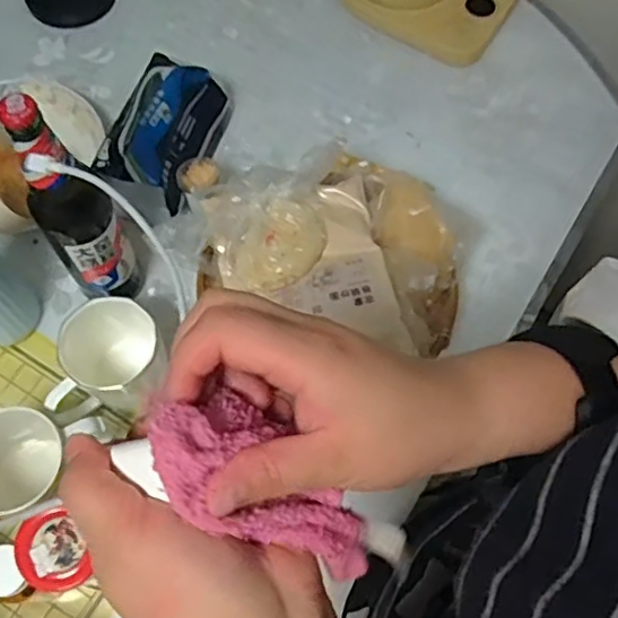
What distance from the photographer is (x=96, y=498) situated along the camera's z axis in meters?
0.244

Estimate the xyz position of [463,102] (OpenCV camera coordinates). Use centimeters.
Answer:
(18.9, -24.9, 82.8)

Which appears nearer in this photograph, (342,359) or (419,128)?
(342,359)

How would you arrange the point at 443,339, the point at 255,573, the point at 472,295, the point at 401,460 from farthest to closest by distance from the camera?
1. the point at 472,295
2. the point at 443,339
3. the point at 401,460
4. the point at 255,573

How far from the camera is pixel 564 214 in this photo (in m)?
0.746

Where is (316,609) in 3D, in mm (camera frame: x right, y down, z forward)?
(3, 115, 245)

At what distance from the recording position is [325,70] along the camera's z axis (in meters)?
0.816

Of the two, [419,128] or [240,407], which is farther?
[419,128]

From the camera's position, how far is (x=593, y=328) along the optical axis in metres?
0.315

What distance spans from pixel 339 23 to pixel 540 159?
0.303m

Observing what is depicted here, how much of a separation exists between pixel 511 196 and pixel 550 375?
1.648 ft

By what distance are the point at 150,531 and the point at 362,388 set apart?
9.4cm

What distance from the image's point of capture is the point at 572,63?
83.6cm

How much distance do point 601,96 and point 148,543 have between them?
793 millimetres

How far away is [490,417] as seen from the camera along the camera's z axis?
278mm

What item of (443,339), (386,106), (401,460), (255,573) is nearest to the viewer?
(255,573)

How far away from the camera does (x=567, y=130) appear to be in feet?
2.665

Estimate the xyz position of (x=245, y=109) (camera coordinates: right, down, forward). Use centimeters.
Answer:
(-7.5, -23.4, 80.1)

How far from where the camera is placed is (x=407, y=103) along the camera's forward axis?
81.1 cm

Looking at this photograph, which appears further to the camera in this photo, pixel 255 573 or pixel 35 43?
pixel 35 43

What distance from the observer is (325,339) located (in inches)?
10.12

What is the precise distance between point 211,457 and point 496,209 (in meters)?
0.593

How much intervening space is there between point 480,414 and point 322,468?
7.2cm
